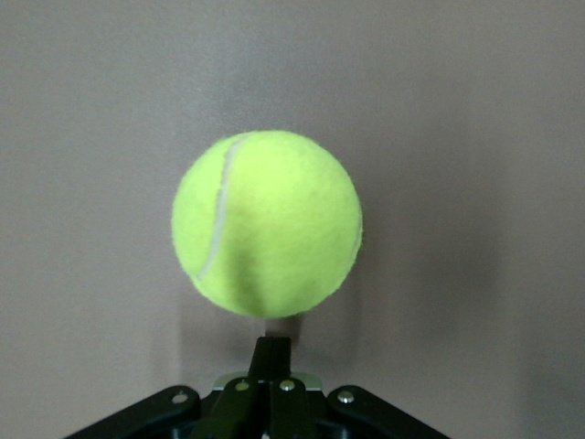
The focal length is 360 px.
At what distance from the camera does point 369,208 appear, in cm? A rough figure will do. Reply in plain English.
I'd say 16 cm.
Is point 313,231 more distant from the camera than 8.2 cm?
yes
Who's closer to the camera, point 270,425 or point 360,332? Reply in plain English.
It's point 270,425.
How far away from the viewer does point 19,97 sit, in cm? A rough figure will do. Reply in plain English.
Looks like 16 cm.
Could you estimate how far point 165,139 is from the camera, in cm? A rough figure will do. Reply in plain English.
It's 16 cm away.
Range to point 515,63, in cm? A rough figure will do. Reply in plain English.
The camera is 15 cm from point 515,63.
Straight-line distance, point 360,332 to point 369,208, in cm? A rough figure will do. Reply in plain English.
Roughly 6 cm in a straight line.
